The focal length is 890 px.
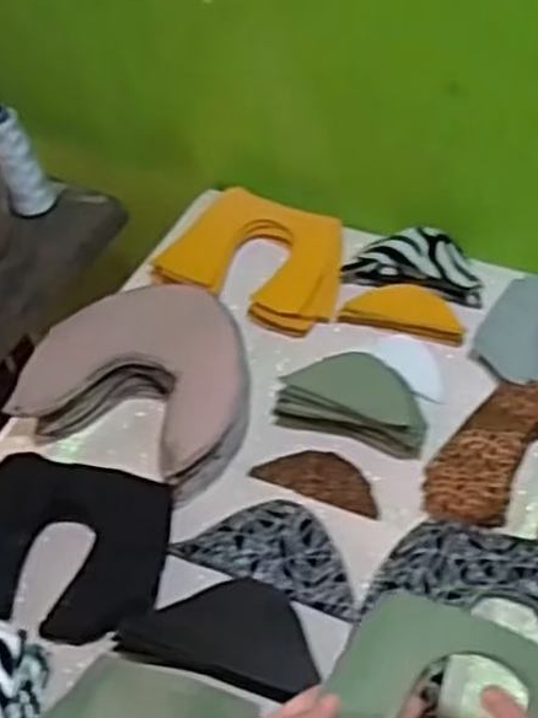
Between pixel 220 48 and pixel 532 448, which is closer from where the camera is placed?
pixel 532 448

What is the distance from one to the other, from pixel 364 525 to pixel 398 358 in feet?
0.560

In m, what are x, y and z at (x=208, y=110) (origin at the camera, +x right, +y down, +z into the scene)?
(-0.056, -0.235, 0.867)

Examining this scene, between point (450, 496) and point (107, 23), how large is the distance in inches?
21.46

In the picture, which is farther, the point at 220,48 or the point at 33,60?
the point at 33,60

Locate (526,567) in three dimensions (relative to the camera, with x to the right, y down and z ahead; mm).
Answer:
(177, 144, 598)

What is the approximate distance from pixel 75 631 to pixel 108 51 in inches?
21.64

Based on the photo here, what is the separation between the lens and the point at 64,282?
901 millimetres

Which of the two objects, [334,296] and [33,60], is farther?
[33,60]

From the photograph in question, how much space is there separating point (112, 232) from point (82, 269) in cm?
5.3

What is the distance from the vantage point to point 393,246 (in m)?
0.798

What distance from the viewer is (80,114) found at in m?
0.971

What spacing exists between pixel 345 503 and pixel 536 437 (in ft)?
0.523

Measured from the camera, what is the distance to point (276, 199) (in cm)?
88.8

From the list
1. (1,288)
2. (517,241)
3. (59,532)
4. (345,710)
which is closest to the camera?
(345,710)

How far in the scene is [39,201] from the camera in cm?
93.9

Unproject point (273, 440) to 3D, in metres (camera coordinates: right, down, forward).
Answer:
(0.004, 0.067, 0.731)

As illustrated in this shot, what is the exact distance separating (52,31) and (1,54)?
0.074 meters

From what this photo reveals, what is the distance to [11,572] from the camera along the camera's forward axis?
0.675m

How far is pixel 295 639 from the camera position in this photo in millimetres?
597

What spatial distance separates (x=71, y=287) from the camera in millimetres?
907

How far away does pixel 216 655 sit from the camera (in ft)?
1.989

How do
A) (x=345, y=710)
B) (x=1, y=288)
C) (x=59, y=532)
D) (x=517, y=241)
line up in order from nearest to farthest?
(x=345, y=710) < (x=59, y=532) < (x=517, y=241) < (x=1, y=288)
